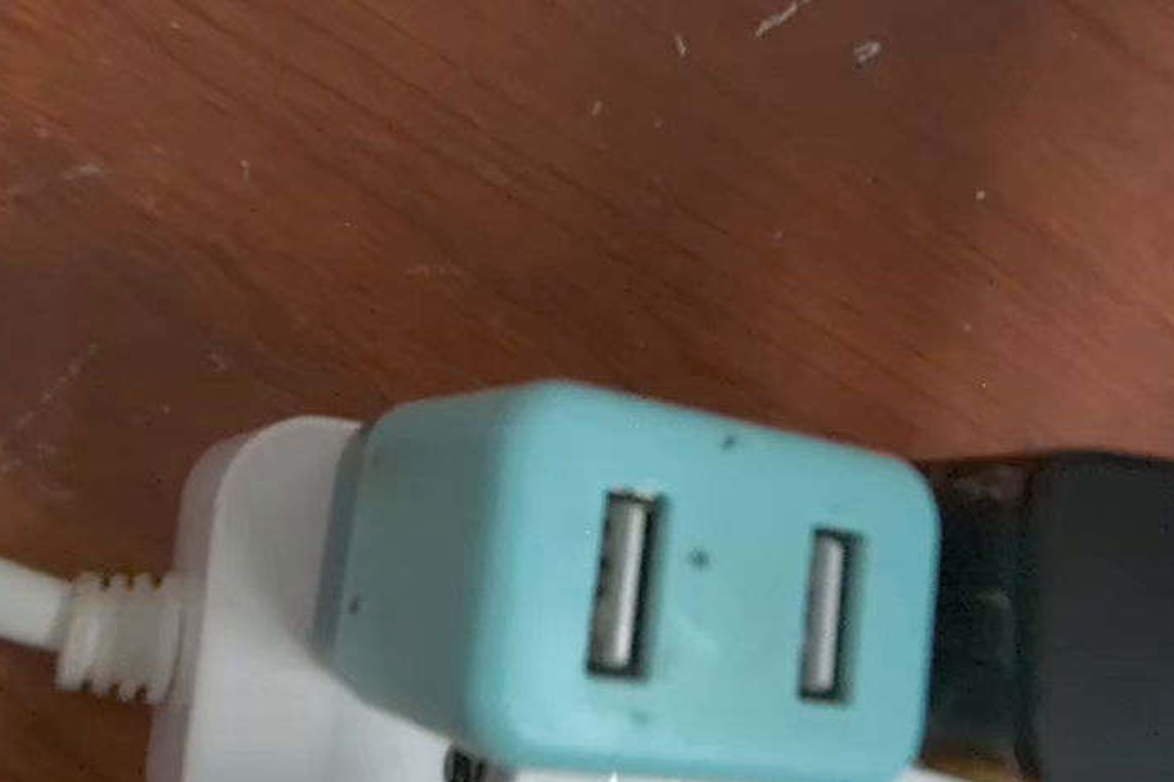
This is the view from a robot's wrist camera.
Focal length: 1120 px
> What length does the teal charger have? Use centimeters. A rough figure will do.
About 5 cm, I think.
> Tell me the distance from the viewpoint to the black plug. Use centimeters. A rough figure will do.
9 cm, roughly.
